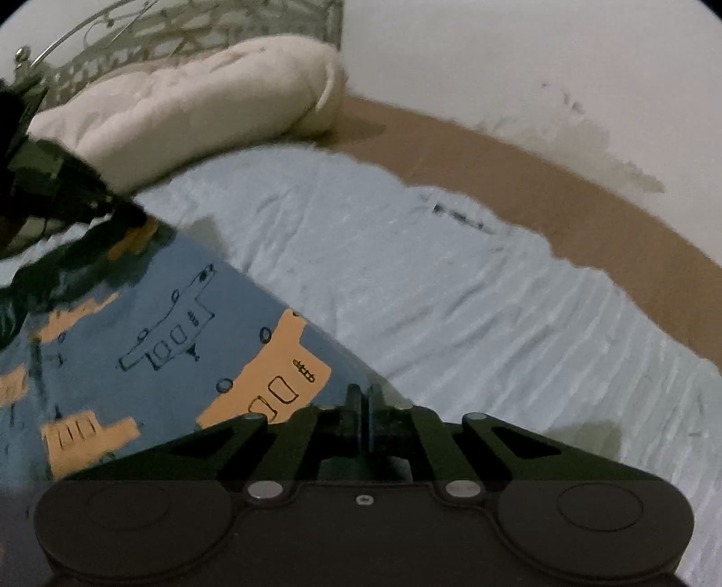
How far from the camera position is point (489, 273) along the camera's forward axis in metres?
0.289

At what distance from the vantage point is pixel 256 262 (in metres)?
0.291

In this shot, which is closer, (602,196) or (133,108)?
(133,108)

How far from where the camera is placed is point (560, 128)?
82.8 cm

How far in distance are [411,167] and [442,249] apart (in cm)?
43.2

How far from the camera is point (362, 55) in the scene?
1.260 m

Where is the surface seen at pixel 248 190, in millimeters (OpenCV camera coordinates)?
(-153, -157, 406)

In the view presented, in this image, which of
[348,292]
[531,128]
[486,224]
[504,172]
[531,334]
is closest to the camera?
[531,334]

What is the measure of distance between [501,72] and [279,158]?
0.901 meters

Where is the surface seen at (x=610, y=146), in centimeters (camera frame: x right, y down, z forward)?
(73.4, -49.2, 72.6)

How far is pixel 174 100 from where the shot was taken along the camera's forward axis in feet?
1.343

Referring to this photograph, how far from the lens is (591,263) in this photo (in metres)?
0.448

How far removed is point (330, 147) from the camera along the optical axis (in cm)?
75.2

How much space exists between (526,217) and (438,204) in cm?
24.8

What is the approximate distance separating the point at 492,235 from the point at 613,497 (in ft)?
1.112

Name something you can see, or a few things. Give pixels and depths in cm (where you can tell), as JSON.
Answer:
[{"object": "pants", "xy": [158, 342], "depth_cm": 19.2}, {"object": "metal headboard", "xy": [135, 40]}, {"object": "sheet", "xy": [451, 289], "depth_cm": 27.0}]

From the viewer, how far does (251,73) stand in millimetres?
516
